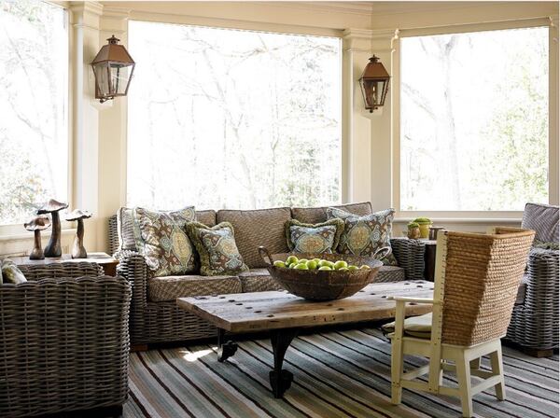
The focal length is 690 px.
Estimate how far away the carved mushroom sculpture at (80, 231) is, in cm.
459.4
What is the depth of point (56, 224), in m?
4.566
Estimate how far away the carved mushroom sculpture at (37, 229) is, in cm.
444.9
